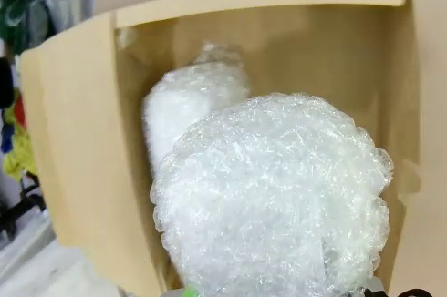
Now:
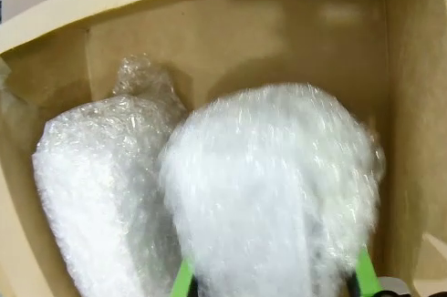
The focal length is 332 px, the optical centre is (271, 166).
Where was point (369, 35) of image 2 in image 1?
[376, 35]
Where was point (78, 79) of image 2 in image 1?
[166, 50]
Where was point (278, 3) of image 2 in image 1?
[317, 10]
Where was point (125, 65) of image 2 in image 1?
[204, 43]
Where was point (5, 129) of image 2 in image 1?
[124, 76]
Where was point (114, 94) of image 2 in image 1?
[194, 63]
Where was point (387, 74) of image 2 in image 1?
[386, 62]
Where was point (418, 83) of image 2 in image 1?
[401, 65]
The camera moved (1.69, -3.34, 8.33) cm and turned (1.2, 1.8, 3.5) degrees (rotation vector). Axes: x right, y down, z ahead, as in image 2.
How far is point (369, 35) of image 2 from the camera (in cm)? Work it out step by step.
Match in image 1: (376, 35)
Lens distortion: too large to triangulate
Depth by eye ≈ 16.1 cm
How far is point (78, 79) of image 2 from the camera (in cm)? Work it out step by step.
Match in image 1: (166, 50)
Lens distortion: too large to triangulate
Depth by eye ≈ 17.9 cm
